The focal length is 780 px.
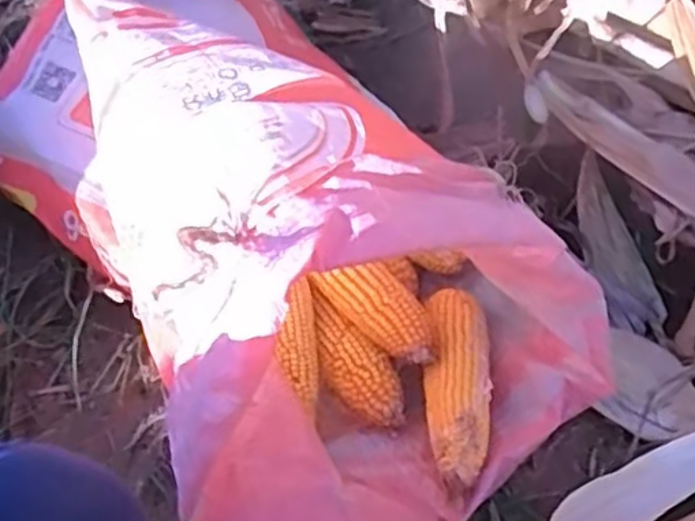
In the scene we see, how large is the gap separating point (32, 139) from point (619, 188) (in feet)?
2.194

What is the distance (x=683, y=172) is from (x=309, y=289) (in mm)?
387

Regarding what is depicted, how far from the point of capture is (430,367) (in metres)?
0.696

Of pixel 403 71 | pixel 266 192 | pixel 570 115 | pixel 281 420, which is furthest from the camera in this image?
pixel 403 71

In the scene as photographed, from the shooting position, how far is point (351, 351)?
0.717 m

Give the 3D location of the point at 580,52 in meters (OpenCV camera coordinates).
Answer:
(0.294, -0.262, 0.960)

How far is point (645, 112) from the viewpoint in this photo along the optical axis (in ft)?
2.878

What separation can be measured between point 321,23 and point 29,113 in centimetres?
45.1

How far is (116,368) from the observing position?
2.732 feet

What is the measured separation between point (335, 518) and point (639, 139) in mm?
499

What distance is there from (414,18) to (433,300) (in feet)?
1.821

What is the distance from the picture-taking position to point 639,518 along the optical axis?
63.4 cm

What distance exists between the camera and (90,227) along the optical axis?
2.637 ft

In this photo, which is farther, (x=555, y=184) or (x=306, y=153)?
(x=555, y=184)

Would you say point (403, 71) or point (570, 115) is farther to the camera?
point (403, 71)

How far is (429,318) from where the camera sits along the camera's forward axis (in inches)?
27.76

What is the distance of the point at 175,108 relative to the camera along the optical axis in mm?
621

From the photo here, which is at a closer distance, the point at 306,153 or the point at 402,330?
the point at 306,153

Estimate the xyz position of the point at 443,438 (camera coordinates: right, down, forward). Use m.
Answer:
(0.080, 0.148, 0.655)

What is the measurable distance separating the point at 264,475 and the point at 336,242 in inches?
8.68

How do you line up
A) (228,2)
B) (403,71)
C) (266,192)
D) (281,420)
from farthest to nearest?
(403,71), (228,2), (281,420), (266,192)

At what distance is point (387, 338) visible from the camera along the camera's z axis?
27.22 inches

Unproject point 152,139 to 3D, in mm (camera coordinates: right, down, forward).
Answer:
(-166, -103, 661)
